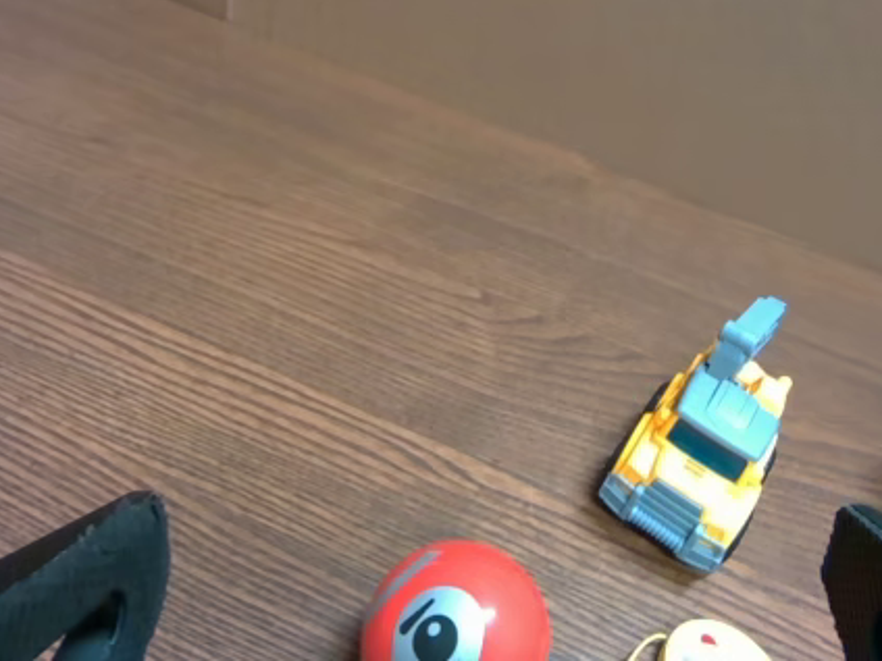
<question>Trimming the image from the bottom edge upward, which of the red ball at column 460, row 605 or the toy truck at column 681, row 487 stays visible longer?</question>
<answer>The toy truck.</answer>
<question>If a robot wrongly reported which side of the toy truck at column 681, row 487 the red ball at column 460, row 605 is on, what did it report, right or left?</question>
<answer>Right.</answer>
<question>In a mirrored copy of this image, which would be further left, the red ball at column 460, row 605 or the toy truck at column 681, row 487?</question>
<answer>The toy truck.</answer>
